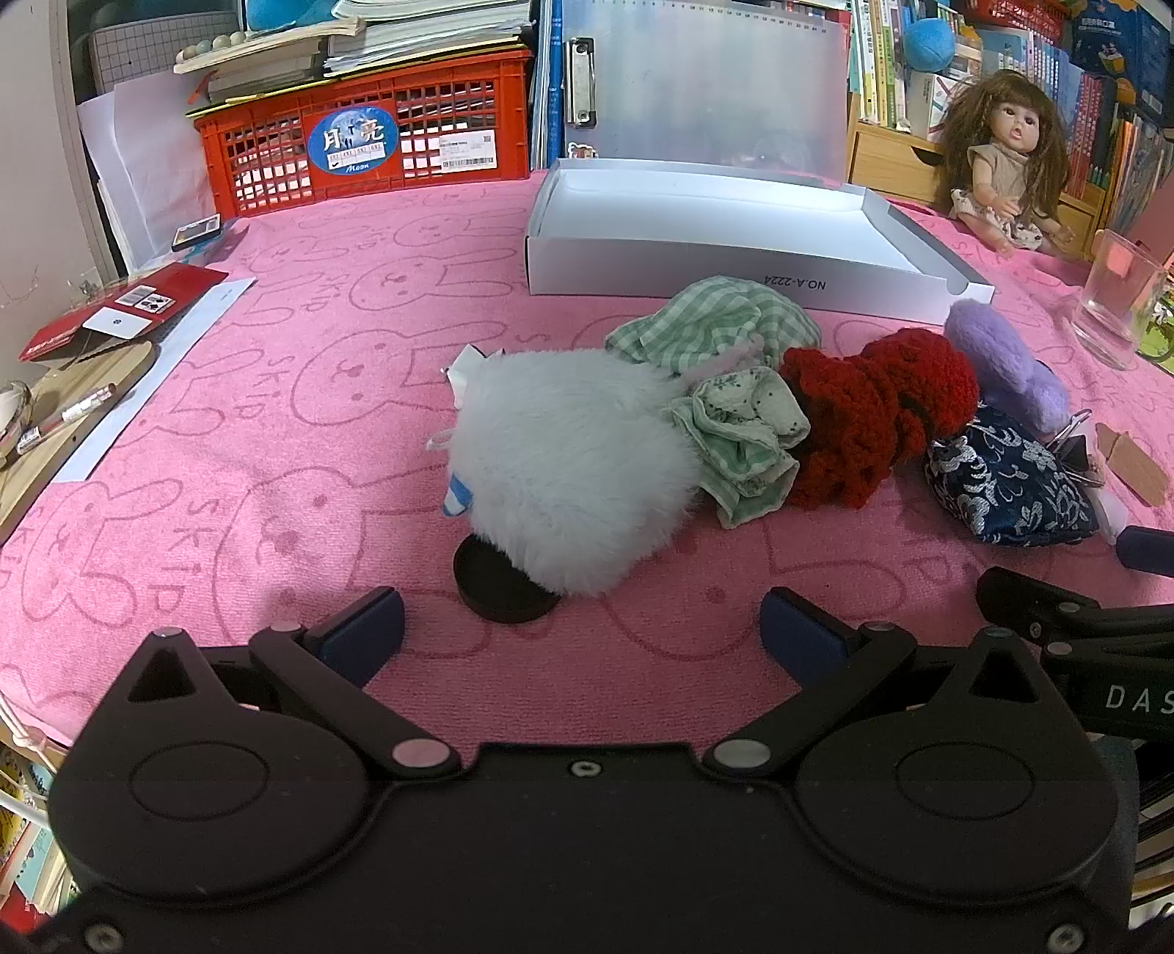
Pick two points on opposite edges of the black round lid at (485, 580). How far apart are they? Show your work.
Real size ≈ 3.2 cm
Edges: (453, 555), (536, 619)
Size in pixels = √((536 − 453)² + (619 − 555)²) = 105 px
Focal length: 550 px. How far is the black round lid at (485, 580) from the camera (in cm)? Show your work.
Distance from the camera = focal length × real size / size in pixels = 550 × 3.2 / 105 = 16.8 cm
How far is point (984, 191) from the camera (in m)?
0.43
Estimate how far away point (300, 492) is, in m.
0.19
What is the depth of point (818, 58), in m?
0.44
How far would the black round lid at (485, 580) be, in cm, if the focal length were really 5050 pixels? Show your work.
Distance from the camera = focal length × real size / size in pixels = 5050 × 3.2 / 105 = 153.9 cm
